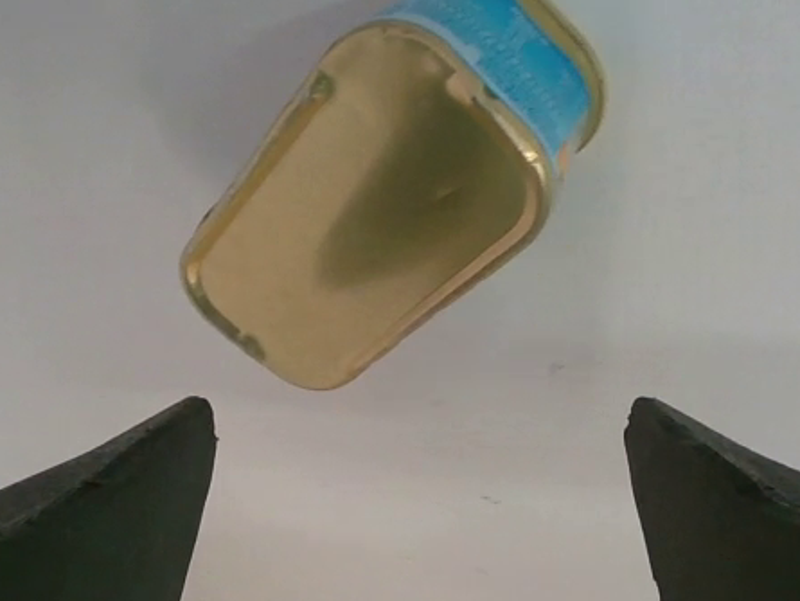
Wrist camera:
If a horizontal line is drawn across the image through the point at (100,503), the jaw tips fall above it.
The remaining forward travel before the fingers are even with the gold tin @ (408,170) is 2.7 cm.
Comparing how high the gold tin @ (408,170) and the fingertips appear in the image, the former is higher.
